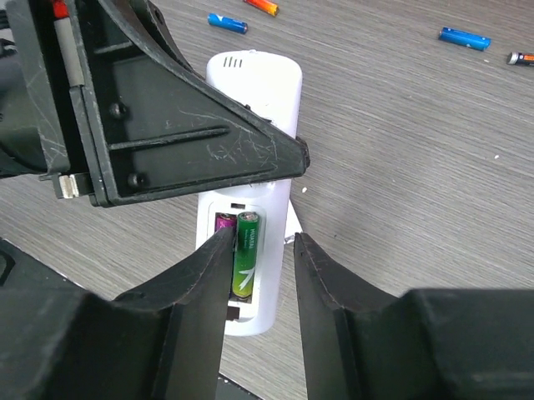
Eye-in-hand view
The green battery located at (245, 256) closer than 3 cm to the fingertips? Yes
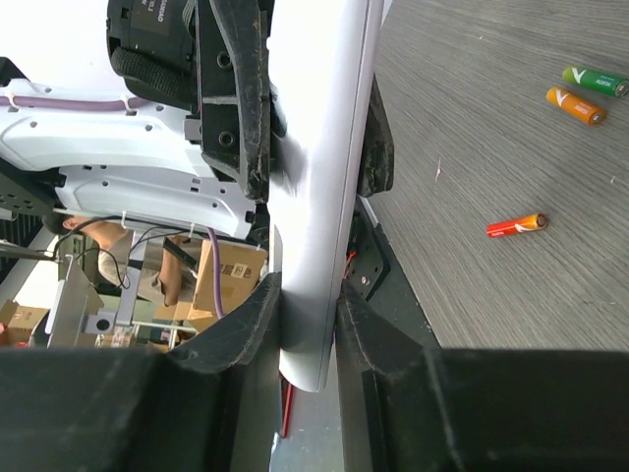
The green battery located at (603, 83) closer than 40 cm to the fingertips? Yes
